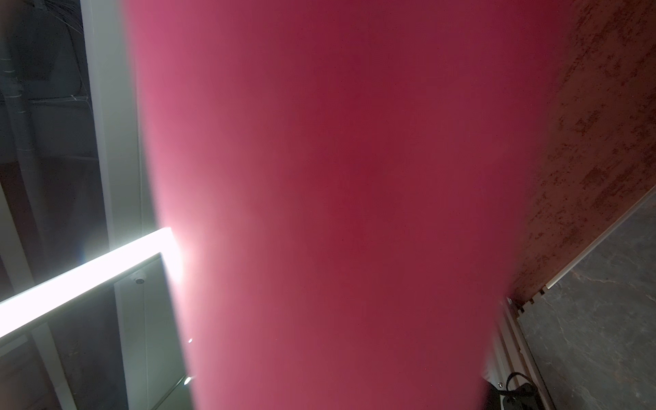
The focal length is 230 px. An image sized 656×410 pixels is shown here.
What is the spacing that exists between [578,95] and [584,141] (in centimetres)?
8.3

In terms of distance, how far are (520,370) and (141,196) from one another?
7.625 ft

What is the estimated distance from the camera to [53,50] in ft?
5.058

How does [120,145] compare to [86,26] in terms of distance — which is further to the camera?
[120,145]

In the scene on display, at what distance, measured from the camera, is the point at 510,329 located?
514mm

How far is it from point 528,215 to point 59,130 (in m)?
2.793

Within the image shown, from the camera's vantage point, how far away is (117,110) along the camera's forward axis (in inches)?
56.44

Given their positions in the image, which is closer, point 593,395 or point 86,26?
point 593,395

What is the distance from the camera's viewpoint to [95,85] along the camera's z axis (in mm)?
1310

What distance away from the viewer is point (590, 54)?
408 mm

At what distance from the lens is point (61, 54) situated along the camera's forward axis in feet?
5.108

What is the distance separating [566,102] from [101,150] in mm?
2175

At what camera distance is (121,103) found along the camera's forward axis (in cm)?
143.1

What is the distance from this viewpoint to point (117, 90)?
4.539 ft

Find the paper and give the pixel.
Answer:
(337, 195)

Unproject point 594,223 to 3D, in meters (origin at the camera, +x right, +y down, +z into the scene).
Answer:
(0.563, 0.045, 0.476)

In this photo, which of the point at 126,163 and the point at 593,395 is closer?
the point at 593,395

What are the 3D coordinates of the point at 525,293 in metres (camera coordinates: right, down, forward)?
(0.499, 0.214, 0.567)
